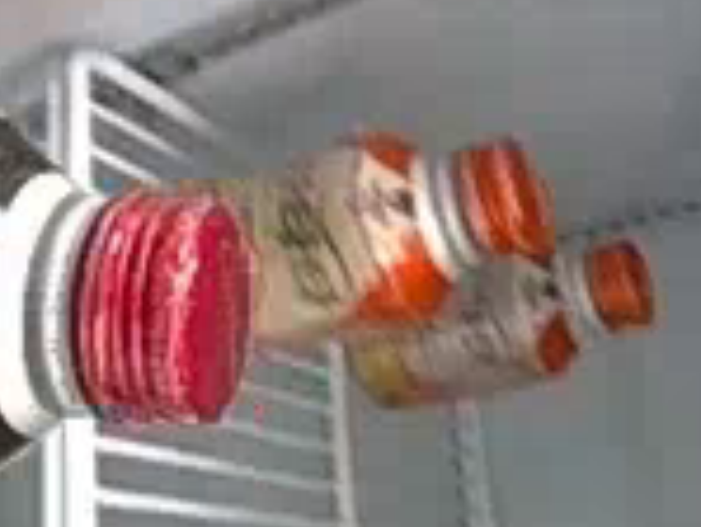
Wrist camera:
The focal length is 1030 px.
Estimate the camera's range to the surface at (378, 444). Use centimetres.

approx. 54.6 cm

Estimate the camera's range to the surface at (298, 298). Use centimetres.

approx. 32.9 cm

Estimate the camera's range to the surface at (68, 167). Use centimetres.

approx. 33.6 cm

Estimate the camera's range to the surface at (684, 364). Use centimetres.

approx. 56.3 cm

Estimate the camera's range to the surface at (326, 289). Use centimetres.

approx. 32.4 cm

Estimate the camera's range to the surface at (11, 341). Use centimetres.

approx. 15.3 cm

